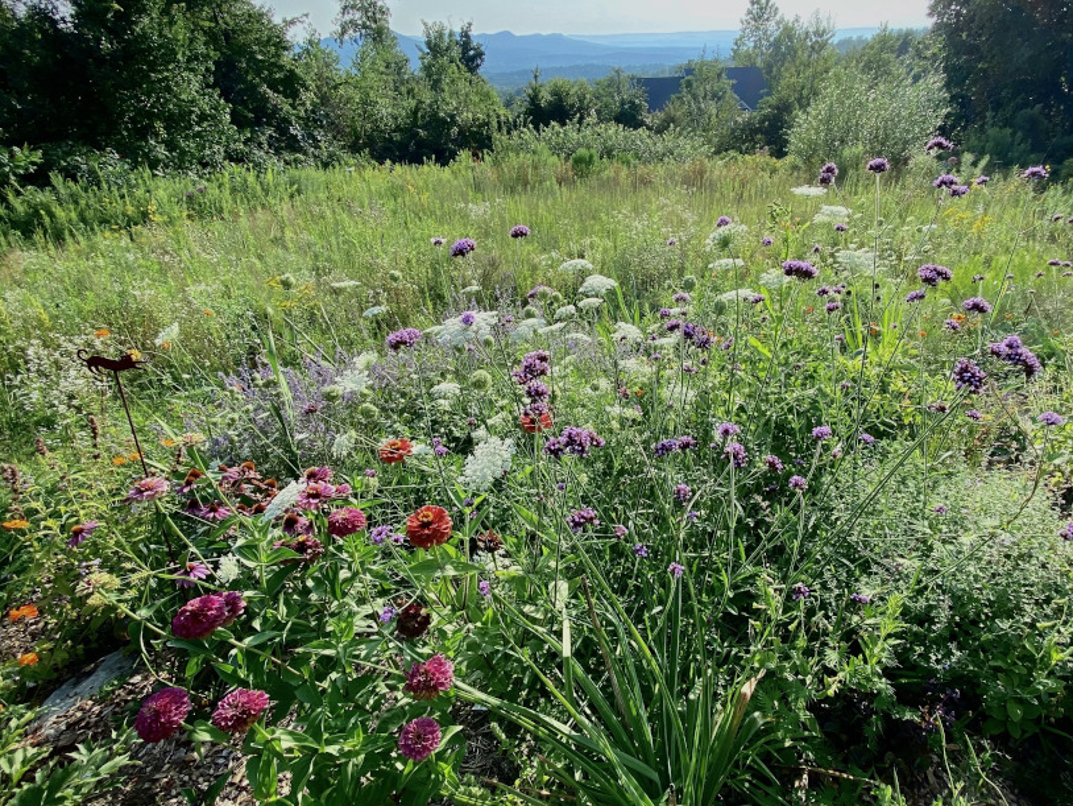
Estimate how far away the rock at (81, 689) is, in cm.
193.2
